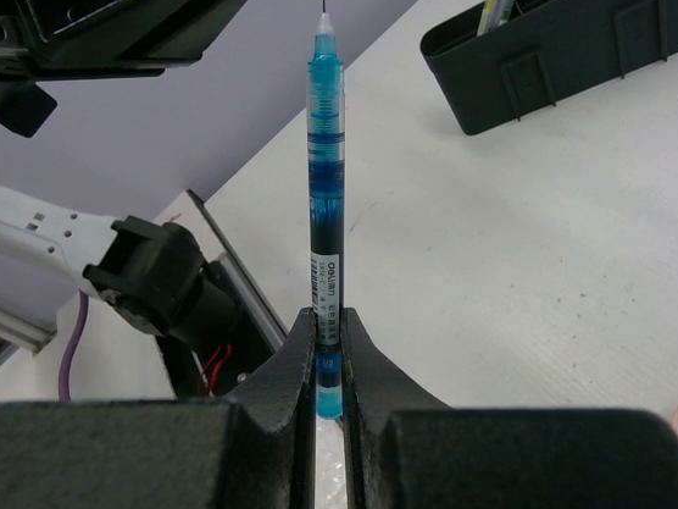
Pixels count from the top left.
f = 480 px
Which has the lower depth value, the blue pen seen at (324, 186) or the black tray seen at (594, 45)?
the blue pen
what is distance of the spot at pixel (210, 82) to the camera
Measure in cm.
65.9 cm
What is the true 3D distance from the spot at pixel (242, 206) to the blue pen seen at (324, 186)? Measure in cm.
52.0 cm
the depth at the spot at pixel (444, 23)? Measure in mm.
440 mm
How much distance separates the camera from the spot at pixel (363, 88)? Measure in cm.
63.9 cm
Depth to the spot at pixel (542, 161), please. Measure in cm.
42.0 cm
